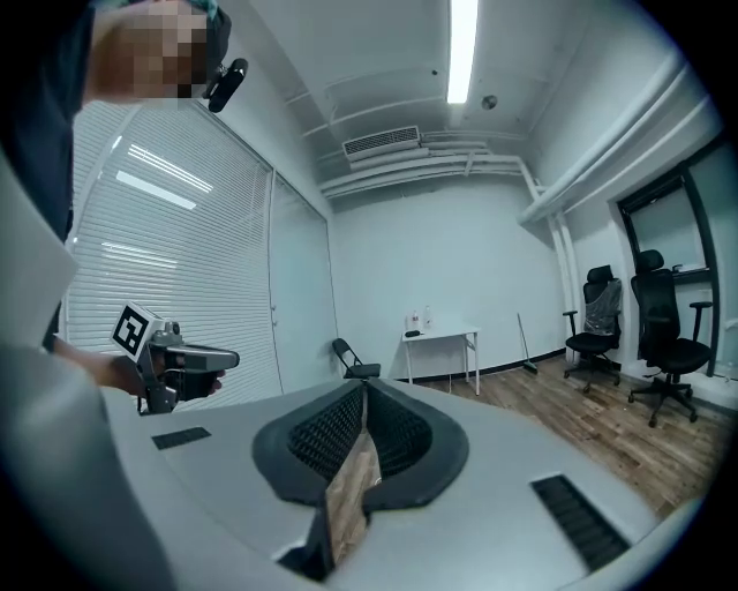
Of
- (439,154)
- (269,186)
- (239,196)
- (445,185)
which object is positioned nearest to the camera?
(239,196)

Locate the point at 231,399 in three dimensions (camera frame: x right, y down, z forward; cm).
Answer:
(-73.0, 59.0, 71.3)

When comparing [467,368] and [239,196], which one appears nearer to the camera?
[239,196]

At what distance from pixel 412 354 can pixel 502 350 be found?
1.264m

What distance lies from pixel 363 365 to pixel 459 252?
1.967 m

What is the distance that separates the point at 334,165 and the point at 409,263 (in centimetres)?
183.7

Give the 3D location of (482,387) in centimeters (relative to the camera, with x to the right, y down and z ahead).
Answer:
(139.1, 114.9, 170.3)

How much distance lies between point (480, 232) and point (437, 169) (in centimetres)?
105.4

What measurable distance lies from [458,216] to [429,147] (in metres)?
1.031

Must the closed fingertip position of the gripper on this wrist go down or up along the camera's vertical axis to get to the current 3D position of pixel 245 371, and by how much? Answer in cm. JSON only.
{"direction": "down", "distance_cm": 41.9}

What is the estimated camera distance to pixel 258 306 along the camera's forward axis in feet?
3.456

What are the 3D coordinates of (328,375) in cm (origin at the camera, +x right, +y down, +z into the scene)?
(-42.3, 94.1, 180.6)

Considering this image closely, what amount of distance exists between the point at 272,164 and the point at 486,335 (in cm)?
307.4

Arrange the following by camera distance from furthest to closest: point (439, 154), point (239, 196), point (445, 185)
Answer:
point (445, 185) > point (439, 154) > point (239, 196)

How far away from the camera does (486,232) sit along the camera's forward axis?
2115mm

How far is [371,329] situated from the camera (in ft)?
7.783

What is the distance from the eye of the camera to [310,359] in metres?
1.543

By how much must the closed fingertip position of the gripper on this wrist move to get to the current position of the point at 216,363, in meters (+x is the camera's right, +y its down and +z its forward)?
(-0.197, 0.045, 0.078)

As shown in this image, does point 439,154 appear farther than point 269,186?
Yes

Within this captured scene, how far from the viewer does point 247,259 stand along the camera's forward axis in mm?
1004

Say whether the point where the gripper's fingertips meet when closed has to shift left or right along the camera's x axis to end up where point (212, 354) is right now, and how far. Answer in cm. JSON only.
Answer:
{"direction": "left", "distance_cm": 20.1}

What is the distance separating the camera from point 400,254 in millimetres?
2360

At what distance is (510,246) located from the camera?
2023mm

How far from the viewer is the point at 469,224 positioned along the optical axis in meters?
2.175

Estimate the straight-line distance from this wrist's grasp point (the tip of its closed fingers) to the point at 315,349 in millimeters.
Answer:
1711

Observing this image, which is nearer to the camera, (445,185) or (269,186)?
(269,186)

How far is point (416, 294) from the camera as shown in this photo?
2.275 metres
